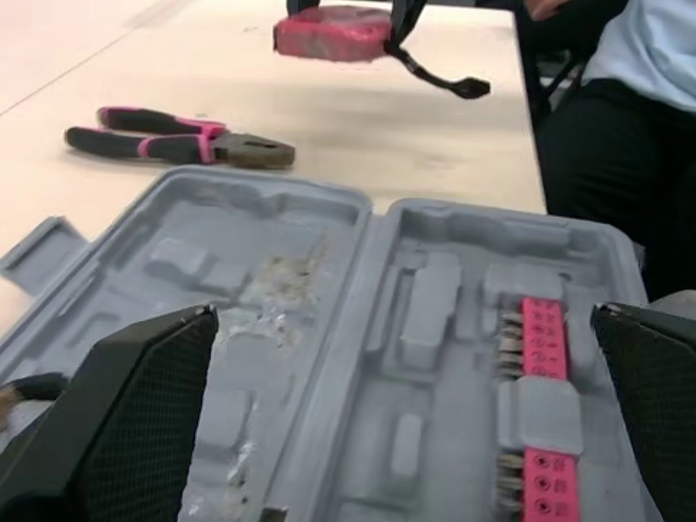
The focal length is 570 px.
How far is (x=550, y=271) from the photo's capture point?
253 millimetres

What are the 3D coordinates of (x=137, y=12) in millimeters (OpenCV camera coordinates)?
(-244, -287, 661)

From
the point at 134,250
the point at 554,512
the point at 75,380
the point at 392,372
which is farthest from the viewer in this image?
the point at 134,250

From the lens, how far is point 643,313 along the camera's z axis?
9.0 cm

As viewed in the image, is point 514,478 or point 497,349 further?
point 497,349

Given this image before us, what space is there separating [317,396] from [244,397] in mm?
29

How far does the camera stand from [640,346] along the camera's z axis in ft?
0.28

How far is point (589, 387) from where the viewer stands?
0.693 feet

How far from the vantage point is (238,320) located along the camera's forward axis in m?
0.24

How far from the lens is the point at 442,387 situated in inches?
8.32

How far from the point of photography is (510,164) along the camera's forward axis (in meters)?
0.38

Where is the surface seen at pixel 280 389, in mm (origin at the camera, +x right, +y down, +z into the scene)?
(-26, 49, 216)

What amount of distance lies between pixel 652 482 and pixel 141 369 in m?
0.07

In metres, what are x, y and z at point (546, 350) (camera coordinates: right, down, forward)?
(0.077, 0.035, 0.216)

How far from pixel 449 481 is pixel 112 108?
358 millimetres

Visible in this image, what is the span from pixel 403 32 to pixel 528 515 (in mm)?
245

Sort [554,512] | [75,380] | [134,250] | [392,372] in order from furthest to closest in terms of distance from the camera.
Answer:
1. [134,250]
2. [392,372]
3. [554,512]
4. [75,380]

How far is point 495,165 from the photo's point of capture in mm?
374

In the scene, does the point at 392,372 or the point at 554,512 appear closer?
the point at 554,512

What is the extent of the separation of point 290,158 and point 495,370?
0.670 ft

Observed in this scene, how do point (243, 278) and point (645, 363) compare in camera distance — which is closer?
point (645, 363)

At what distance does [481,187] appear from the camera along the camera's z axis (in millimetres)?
351

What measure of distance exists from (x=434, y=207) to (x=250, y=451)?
155 mm
